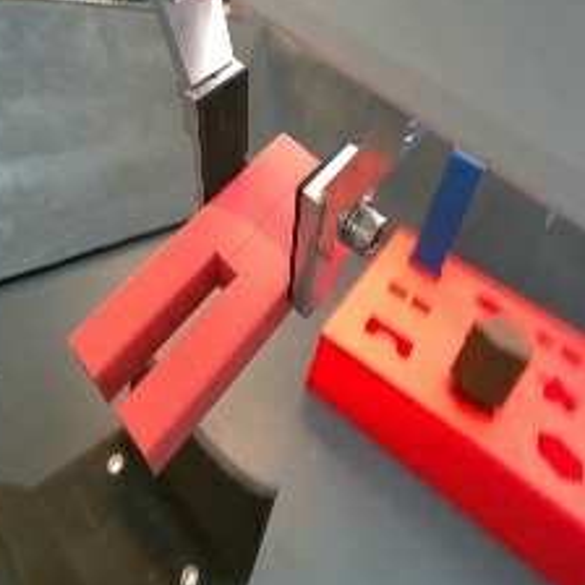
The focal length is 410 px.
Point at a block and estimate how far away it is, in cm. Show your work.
Position in the image: (455, 207)
Endpoints: (432, 206), (460, 218)
Size in pixels = √((460 - 432)² + (218 - 206)²) = 30 px
Physical size ≈ 2.9 cm
Distance from the camera = focal length · physical size / size in pixels = 410 · 2.9 / 30 = 39.6 cm
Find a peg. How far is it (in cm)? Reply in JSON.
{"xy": [494, 359], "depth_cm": 29.6}
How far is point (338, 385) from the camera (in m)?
0.351
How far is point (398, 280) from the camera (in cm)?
42.5
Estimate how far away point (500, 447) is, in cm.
30.0
